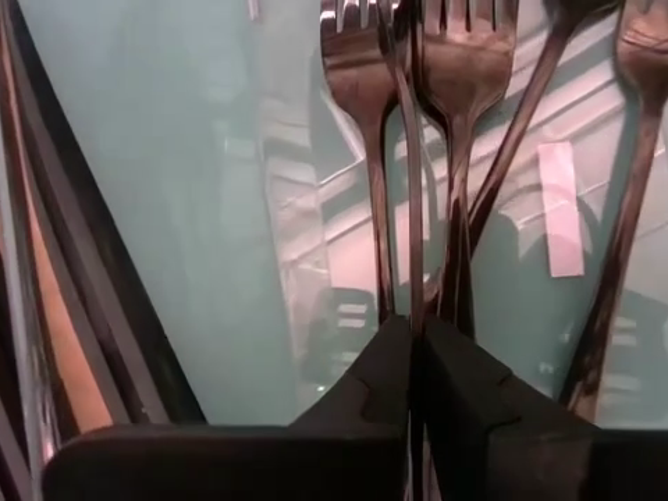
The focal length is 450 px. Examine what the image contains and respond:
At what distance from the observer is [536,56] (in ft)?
0.415

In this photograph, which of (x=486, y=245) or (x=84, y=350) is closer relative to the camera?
(x=486, y=245)

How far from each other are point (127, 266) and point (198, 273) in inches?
1.07

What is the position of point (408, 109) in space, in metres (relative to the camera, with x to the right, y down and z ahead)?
(0.021, -0.040, 0.128)

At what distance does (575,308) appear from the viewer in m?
0.126

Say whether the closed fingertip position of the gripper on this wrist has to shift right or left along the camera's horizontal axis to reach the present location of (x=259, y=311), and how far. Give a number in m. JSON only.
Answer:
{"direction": "left", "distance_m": 0.043}

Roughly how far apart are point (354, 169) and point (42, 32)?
13.4 centimetres

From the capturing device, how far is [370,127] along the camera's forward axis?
0.129 metres

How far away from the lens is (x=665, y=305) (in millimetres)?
121

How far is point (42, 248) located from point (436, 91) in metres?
0.145

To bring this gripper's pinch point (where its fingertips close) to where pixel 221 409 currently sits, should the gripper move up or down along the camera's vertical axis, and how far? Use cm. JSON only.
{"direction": "down", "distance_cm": 3.5}

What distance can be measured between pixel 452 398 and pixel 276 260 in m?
0.092

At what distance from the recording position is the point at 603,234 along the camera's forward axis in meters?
0.125

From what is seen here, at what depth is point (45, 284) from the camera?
166 millimetres

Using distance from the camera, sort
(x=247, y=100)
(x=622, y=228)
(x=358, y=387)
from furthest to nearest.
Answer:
(x=247, y=100)
(x=622, y=228)
(x=358, y=387)

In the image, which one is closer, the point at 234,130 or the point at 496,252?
the point at 496,252

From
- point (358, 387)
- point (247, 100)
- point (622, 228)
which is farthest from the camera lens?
point (247, 100)

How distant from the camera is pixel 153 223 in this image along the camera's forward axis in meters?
0.166

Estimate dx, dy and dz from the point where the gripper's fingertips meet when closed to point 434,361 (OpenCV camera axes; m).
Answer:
(0.000, 0.000, -0.026)

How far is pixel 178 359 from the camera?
16.2 cm

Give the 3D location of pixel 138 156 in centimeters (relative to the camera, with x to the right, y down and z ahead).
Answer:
(-7.0, -3.4, 16.7)

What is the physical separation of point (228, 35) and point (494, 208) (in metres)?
0.107

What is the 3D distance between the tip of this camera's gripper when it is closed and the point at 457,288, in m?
0.027

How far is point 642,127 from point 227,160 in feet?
0.425

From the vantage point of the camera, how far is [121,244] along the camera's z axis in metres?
0.168

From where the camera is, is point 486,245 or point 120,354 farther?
point 120,354

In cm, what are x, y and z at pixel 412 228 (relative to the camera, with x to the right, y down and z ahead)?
(2.3, -0.6, 13.3)
